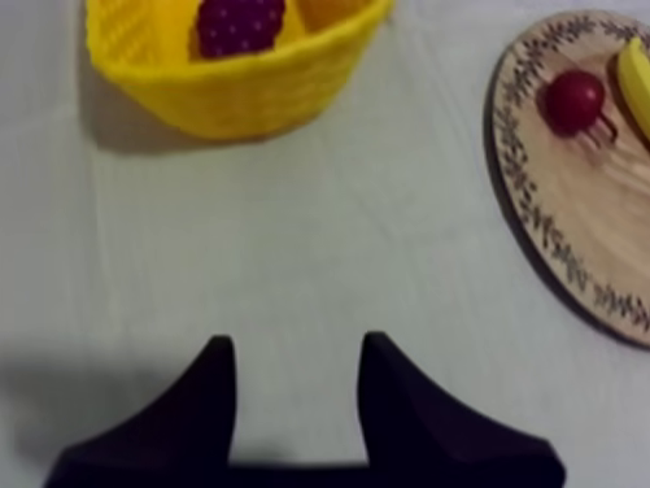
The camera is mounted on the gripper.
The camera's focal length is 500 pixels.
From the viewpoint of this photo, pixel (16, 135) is 364 millimeters away.
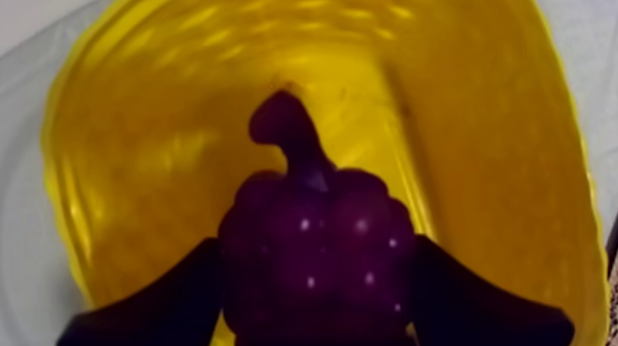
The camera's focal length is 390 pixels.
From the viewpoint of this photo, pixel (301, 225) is 105 millimeters away.
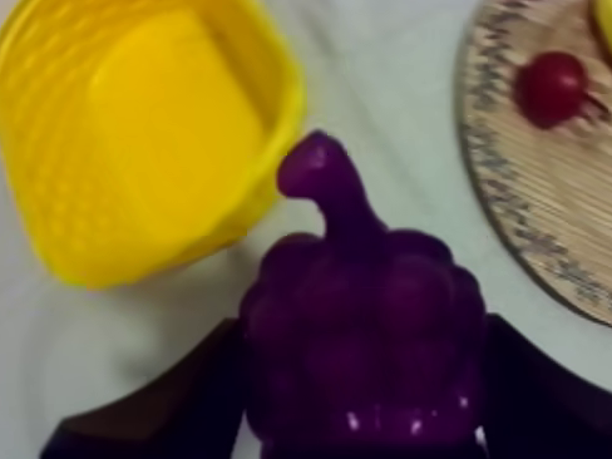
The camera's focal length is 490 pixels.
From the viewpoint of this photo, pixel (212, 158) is 361 millimeters away.
